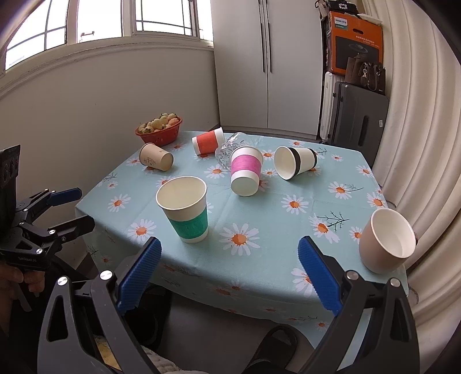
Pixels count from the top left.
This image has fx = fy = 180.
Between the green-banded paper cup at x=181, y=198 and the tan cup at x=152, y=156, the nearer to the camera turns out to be the green-banded paper cup.
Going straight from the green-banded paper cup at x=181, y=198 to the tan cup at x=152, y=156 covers 0.234 m.
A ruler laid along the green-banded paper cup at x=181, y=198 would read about 0.104 m.
